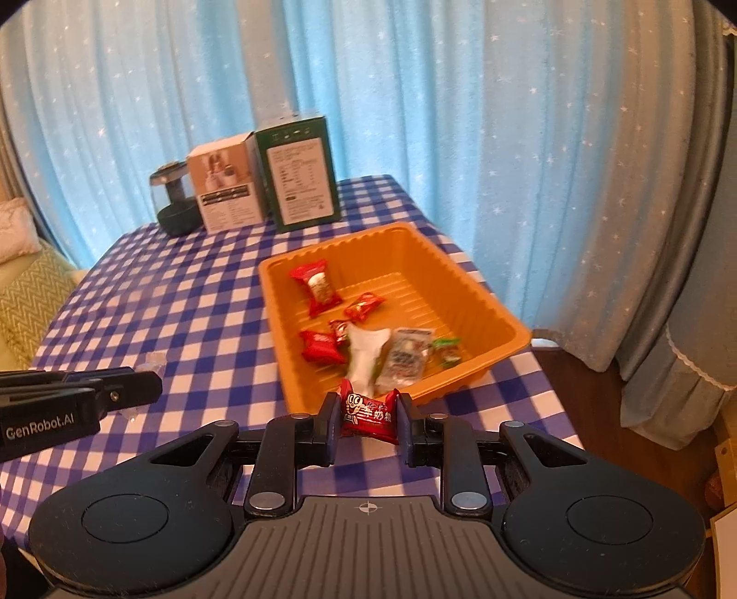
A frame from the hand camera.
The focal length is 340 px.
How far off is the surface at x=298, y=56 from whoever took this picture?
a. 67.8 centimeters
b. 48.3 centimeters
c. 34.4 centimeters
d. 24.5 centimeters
a.
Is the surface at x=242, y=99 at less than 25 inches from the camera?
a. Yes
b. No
b.
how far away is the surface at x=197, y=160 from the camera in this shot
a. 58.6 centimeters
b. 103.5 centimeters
a.
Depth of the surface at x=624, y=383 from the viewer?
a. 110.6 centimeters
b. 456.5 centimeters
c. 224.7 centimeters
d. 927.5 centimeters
a.
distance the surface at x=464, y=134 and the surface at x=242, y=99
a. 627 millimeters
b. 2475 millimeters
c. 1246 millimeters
a.
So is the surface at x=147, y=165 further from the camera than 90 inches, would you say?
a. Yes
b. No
b.
